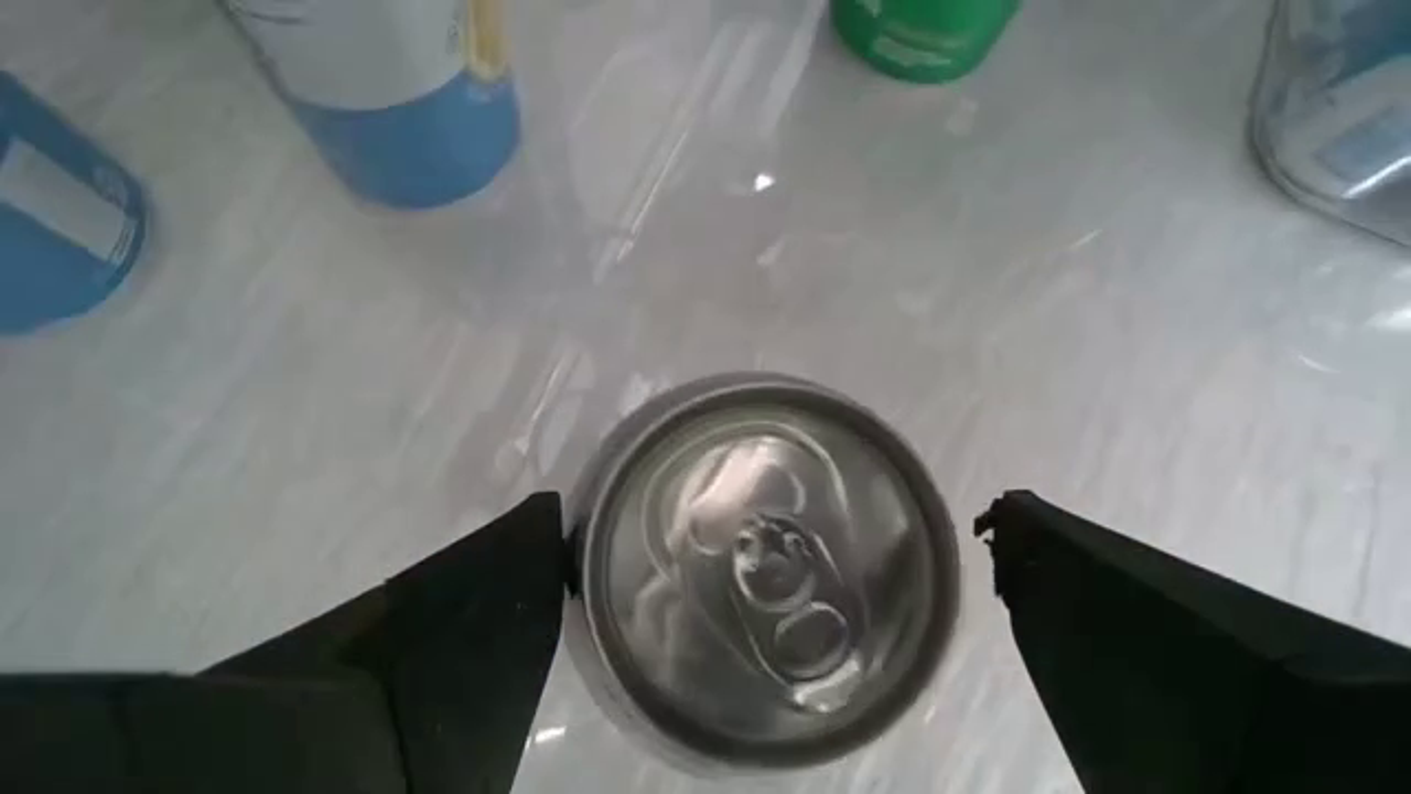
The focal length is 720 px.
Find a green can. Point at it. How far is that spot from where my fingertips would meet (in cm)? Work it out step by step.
Where the fingertips would meet: at (787, 520), depth: about 10.9 cm
Green can: at (922, 40), depth: about 24.1 cm
Forward = object depth - fingertip depth = 24.1 - 10.9 = 13.2 cm
Right of the fingertips: about 5.9 cm
Down from the fingertips: about -14.0 cm
Total distance = sqrt(forward^2 + right^2 + down^2) = sqrt(13.2^2 + 5.9^2 + (-14.0)^2) = 20.1 cm
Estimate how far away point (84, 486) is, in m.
0.21
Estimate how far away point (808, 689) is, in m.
0.10
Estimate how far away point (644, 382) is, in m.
0.23
